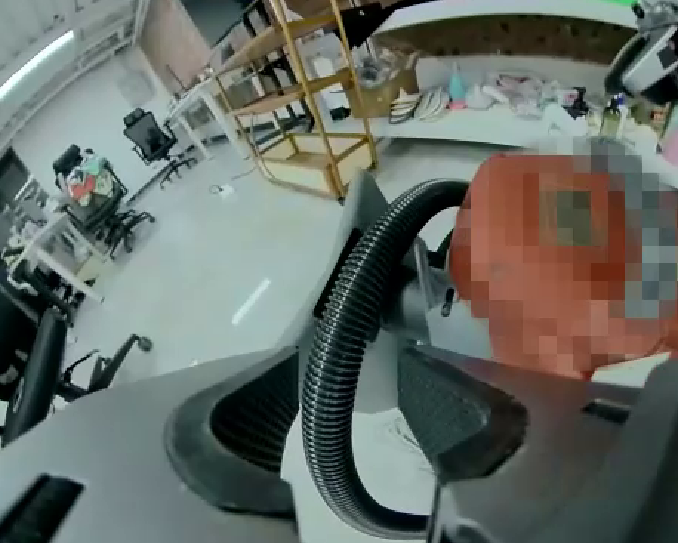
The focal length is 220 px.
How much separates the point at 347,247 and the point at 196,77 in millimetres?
3837

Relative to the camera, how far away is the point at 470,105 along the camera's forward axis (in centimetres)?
66.9

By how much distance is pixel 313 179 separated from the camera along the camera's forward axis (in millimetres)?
909

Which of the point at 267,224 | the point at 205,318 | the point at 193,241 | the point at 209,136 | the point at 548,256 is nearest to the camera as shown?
the point at 548,256

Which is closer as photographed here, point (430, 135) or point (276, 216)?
point (430, 135)

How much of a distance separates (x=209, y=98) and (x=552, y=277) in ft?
7.297

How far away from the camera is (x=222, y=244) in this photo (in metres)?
1.114

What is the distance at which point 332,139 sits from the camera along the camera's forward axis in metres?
1.025

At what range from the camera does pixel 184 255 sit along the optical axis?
1230 mm

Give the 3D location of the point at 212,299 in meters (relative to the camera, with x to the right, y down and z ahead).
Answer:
(-0.536, 0.130, 0.900)

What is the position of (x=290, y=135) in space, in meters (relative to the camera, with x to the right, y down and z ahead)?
(-0.313, -0.843, 1.233)

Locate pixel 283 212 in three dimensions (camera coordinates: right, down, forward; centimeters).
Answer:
(-27.6, -28.7, 106.4)

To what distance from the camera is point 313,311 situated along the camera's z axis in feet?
0.606

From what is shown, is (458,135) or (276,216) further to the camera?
(276,216)

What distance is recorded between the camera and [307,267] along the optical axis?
805mm

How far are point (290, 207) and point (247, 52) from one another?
0.702 metres

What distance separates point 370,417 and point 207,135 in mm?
4768

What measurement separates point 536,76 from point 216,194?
2.153 metres

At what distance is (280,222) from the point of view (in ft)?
3.355

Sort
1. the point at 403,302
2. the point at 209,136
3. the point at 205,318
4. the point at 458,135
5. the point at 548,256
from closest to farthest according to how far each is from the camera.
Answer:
the point at 548,256
the point at 403,302
the point at 458,135
the point at 205,318
the point at 209,136

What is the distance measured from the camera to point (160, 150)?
2.473m

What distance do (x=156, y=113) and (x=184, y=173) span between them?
228.8cm
